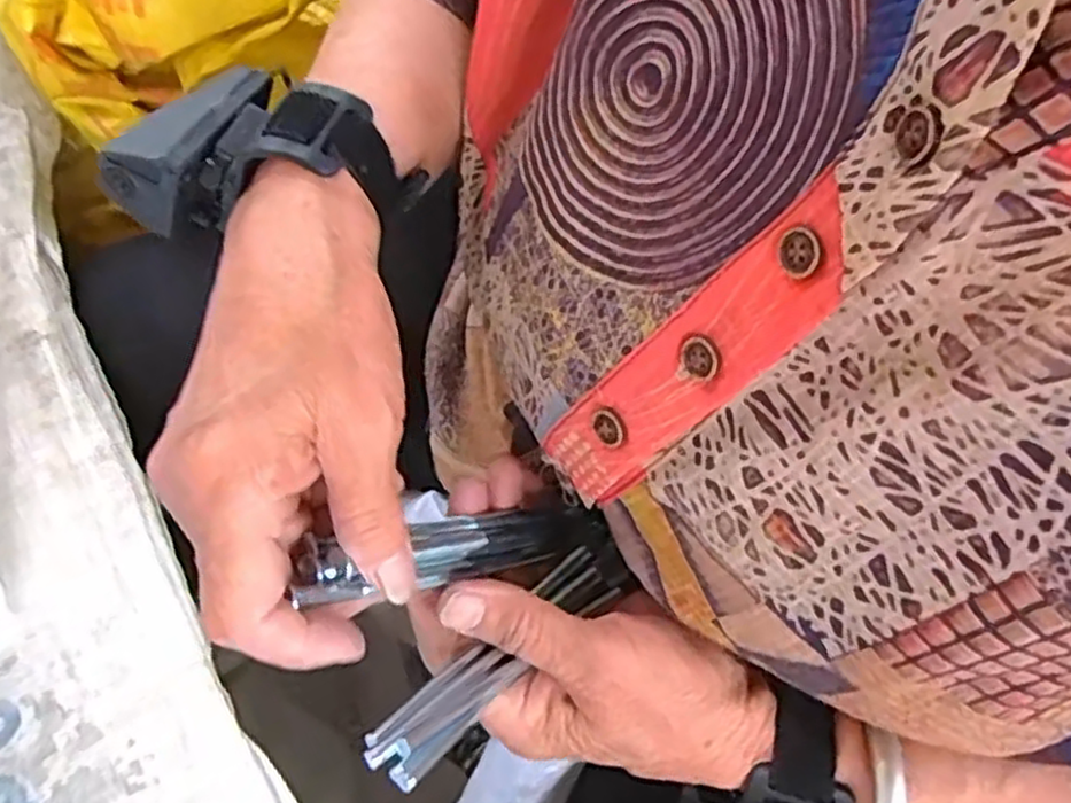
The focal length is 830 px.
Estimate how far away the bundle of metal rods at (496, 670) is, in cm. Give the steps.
Endpoints: (372, 771), (614, 549)
Physical size ≈ 11.9 cm
Size in the image = √((614 − 372)² + (771 − 549)²) = 328 px
Depth = focal length × physical size ÷ size in the image = 830 × 11.9 ÷ 328 = 30.1 cm
